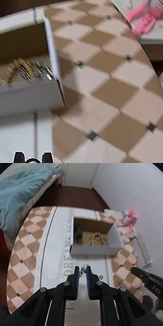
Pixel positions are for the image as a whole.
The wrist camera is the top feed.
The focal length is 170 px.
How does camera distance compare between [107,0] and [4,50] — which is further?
[107,0]

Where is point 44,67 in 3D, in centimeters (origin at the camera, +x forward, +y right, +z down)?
(27.9, -6.0, -2.4)

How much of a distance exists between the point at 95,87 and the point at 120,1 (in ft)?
2.460

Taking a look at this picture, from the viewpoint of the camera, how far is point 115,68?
27.6cm

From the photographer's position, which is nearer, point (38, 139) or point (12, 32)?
point (38, 139)

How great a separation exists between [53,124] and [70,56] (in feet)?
0.413

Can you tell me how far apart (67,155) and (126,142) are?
0.077 m

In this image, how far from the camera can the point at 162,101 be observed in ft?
0.783

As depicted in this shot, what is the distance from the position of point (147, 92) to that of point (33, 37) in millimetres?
197

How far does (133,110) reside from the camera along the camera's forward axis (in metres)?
0.234

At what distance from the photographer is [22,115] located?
23.6 cm

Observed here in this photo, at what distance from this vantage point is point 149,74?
26.7 cm

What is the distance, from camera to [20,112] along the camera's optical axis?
9.11 inches

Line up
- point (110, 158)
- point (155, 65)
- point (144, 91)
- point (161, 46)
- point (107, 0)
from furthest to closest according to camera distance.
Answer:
point (155, 65)
point (161, 46)
point (107, 0)
point (144, 91)
point (110, 158)

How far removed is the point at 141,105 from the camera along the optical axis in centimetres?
23.7

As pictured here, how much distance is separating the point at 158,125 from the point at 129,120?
4.4 cm

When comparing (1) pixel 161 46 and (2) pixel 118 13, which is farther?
(1) pixel 161 46

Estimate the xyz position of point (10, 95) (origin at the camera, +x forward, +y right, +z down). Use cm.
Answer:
(19.3, -8.3, 1.6)

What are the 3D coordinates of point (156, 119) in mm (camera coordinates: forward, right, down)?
(223, 107, 47)

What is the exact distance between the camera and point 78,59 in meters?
0.292

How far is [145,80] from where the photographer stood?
260 mm

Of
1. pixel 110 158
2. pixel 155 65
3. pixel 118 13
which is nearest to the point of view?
pixel 110 158

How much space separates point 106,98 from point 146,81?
72 mm
